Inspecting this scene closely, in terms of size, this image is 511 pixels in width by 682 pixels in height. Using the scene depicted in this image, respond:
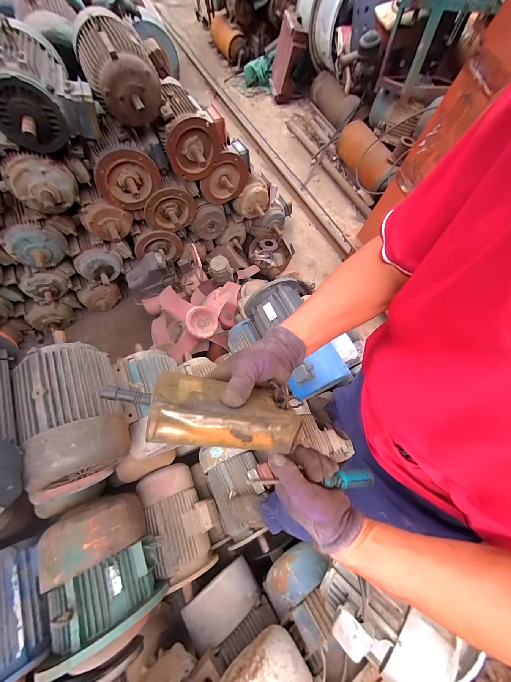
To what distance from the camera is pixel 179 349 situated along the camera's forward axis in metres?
1.38

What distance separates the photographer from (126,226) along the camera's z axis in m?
1.58

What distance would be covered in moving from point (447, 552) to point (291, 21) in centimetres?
282.5

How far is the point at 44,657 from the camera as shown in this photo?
78.8 cm

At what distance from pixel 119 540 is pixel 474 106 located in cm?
186.6

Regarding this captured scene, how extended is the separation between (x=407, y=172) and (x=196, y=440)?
1467 mm

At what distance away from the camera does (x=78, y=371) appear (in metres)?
0.74

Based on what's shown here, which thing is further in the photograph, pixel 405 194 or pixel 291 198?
pixel 291 198

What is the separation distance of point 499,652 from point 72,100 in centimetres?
185.6

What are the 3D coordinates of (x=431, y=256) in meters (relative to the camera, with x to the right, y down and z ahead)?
(0.178, -0.086, 0.255)

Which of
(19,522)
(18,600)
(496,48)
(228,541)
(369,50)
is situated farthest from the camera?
(369,50)

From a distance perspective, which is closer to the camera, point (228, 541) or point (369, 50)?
point (228, 541)

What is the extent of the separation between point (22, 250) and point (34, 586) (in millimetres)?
1530

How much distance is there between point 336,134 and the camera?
2.17 metres

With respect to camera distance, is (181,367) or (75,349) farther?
(181,367)

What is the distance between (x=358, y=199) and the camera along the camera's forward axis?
223.0 cm

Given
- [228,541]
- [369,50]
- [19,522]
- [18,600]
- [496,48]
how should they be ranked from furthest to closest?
1. [369,50]
2. [228,541]
3. [19,522]
4. [18,600]
5. [496,48]

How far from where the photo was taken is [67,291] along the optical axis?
1.81m

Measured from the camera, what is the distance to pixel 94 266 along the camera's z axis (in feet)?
5.47

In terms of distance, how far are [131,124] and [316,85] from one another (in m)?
1.70

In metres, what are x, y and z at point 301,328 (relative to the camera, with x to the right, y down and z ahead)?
(0.066, -0.018, 0.361)

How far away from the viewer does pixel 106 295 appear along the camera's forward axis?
2.04m

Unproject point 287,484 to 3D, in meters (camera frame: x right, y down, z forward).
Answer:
(0.039, 0.178, 0.314)
